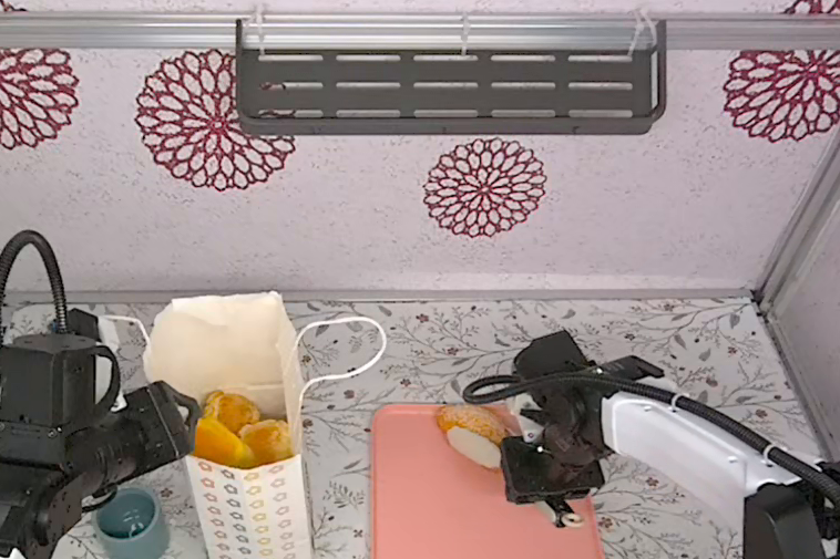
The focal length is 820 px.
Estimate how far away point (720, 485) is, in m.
0.575
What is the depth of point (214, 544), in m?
0.849
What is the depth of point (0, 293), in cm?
55.7
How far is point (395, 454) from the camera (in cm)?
105.6
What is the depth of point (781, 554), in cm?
51.0
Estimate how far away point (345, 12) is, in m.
0.945
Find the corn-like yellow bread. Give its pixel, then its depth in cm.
(233, 410), 96.0 cm
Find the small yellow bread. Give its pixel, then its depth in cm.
(269, 441), 88.7 cm
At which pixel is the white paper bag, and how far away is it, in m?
(202, 345), 0.904 m
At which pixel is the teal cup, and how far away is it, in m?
(134, 535), 0.906 m
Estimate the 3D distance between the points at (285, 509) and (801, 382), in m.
0.840
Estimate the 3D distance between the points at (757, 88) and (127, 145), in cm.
80.5
